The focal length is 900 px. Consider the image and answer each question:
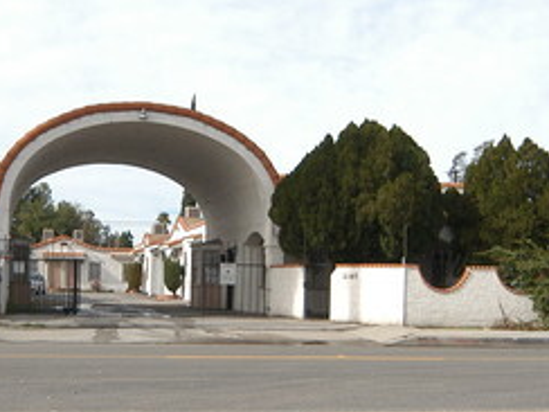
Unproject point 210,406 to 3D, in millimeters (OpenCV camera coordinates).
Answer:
(-644, 2004, 8899)

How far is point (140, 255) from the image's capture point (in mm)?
63843

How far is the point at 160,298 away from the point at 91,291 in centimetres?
1306

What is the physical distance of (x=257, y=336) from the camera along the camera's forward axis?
63.0ft

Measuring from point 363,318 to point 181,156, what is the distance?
373 inches

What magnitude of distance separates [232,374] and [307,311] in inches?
593

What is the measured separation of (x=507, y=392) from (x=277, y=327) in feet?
39.1

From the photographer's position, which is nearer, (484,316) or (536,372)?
(536,372)

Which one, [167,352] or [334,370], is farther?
[167,352]

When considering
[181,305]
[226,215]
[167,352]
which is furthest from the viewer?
[181,305]

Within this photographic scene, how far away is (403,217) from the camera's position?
948 inches

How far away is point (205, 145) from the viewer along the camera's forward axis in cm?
2774

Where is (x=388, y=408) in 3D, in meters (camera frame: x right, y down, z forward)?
(1.13, 2.03, 9.03)

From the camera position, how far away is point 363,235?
25.2m

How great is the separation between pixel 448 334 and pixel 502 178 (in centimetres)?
728

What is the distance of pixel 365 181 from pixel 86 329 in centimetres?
893

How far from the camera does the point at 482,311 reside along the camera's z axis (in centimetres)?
2292

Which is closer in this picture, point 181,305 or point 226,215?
point 226,215

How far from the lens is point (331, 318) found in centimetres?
2530

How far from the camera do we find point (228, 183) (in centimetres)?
3031

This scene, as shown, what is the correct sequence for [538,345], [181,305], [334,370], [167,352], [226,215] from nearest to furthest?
1. [334,370]
2. [167,352]
3. [538,345]
4. [226,215]
5. [181,305]

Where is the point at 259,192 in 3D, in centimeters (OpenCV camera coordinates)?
(-48, -39, 2804)

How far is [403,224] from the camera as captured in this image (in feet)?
79.3
